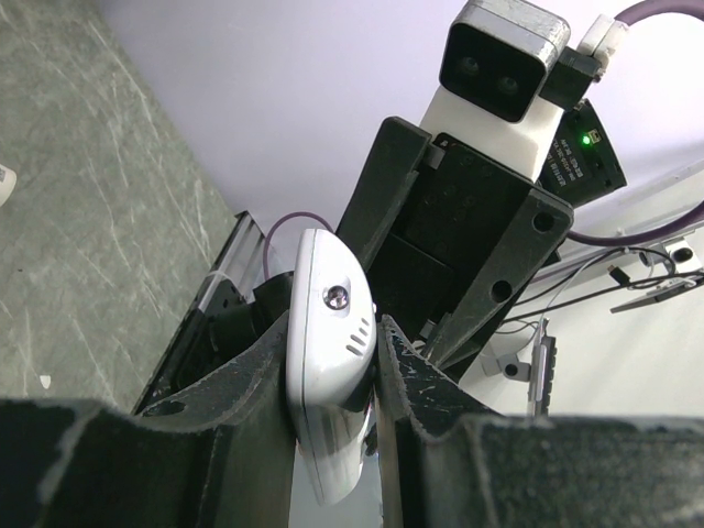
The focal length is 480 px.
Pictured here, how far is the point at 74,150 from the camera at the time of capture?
460mm

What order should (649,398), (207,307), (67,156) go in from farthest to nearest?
1. (649,398)
2. (207,307)
3. (67,156)

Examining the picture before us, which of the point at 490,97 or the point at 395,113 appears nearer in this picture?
the point at 490,97

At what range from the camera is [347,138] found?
2.309ft

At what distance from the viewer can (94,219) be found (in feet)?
1.470

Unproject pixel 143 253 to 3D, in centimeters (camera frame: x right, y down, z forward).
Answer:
(-21.6, -1.1, 49.6)

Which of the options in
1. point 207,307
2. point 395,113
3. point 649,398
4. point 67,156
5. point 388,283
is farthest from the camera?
point 649,398

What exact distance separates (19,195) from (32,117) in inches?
3.63

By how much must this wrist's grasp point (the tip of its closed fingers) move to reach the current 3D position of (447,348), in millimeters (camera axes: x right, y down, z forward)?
(42, 16, 45)

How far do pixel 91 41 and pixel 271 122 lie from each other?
0.783 ft

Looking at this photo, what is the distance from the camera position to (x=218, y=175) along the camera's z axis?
29.18 inches

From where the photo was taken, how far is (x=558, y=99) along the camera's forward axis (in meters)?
0.190

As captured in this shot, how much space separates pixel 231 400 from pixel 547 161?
9.18 inches

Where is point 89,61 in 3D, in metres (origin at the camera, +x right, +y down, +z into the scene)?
(-0.298, -0.231, 0.542)

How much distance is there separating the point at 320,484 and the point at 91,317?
0.349m

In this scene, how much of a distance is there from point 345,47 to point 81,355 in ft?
1.620

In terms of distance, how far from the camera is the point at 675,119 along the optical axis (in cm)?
74.3

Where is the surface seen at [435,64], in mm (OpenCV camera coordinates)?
(114, -273, 646)

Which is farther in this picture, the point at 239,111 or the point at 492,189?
the point at 239,111

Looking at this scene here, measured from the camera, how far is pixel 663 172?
792mm

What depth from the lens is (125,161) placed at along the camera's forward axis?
1.741 feet

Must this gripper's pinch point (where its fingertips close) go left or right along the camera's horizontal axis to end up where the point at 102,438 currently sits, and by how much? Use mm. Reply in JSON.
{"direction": "left", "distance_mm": 16}

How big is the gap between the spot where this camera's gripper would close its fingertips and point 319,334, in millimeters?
46

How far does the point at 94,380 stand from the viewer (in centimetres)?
37.7

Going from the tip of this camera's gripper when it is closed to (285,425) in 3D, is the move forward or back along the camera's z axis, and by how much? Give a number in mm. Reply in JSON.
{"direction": "back", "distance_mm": 44}

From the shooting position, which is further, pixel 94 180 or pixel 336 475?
pixel 94 180

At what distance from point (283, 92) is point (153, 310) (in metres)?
0.364
